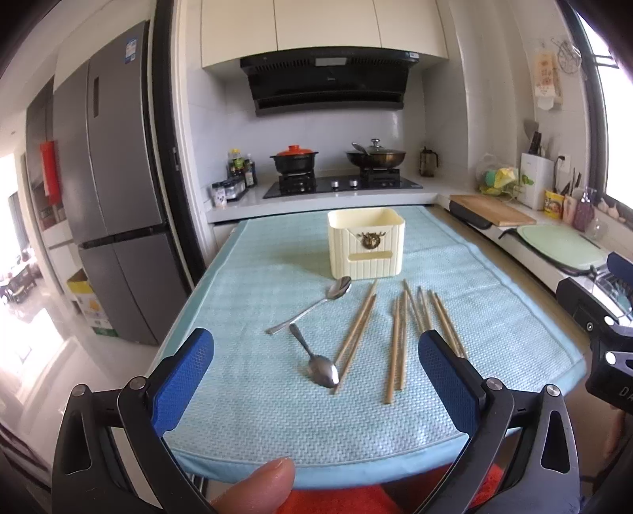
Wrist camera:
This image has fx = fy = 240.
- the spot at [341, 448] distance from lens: 22.8 cm
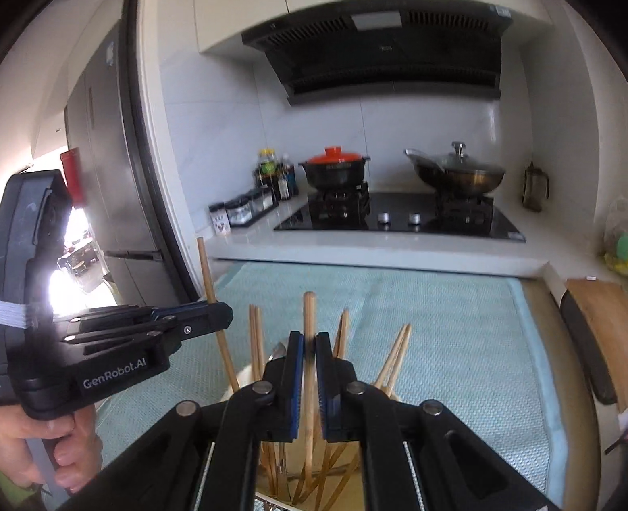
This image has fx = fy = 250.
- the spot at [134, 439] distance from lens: 23.6 cm
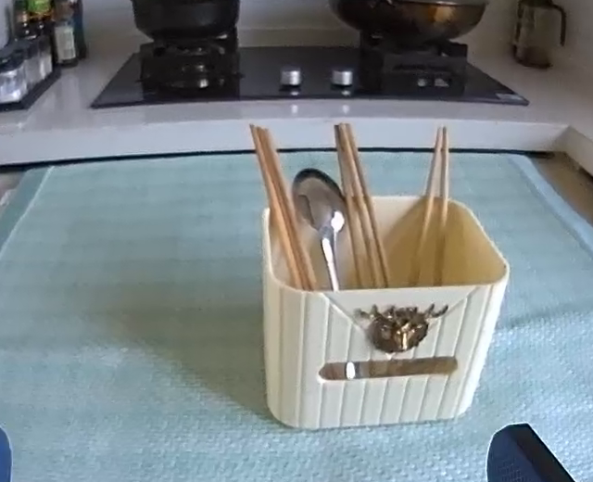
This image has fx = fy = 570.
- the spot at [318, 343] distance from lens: 36.5 cm
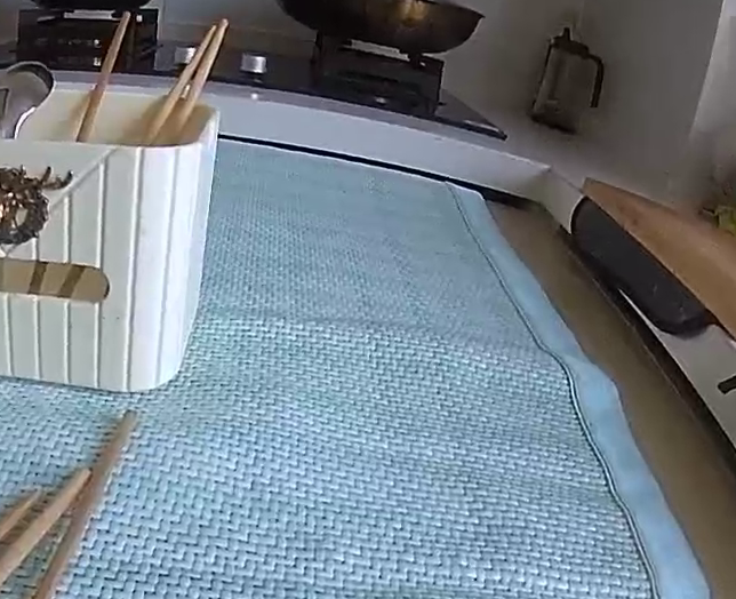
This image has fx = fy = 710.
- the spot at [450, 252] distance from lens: 64.1 cm
